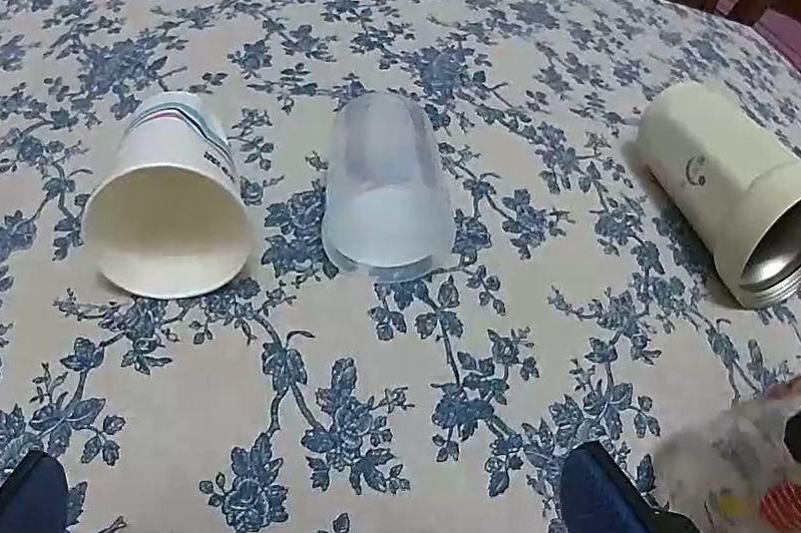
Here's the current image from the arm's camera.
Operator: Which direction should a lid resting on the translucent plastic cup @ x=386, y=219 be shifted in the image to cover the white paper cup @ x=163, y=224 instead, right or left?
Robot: left
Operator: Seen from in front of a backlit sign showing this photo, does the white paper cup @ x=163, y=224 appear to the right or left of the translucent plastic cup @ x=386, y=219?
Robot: left
